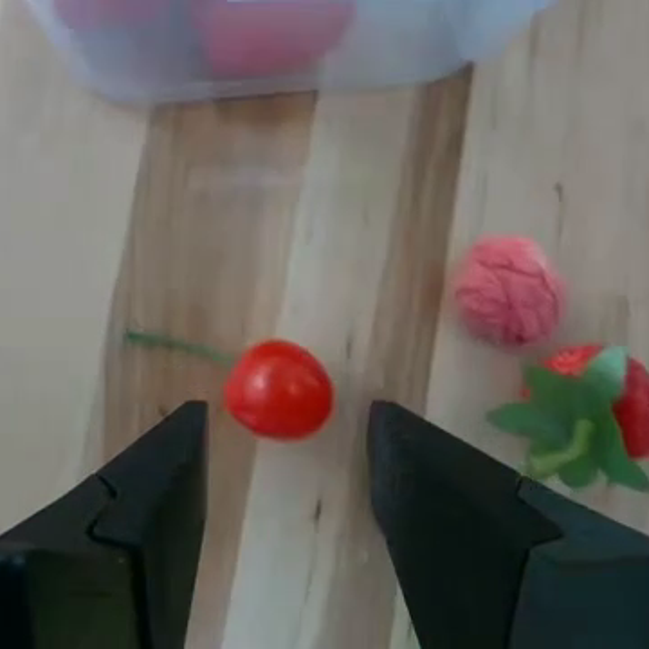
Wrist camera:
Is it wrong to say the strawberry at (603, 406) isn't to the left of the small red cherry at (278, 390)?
no
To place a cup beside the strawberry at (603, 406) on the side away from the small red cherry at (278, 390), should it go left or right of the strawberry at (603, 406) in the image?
right
